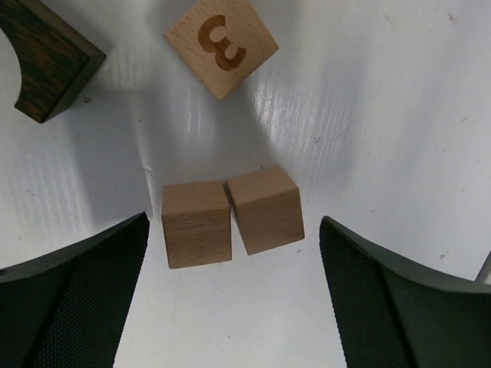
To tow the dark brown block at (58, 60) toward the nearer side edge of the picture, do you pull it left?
Yes.
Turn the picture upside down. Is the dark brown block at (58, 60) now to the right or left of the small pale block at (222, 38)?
Right.
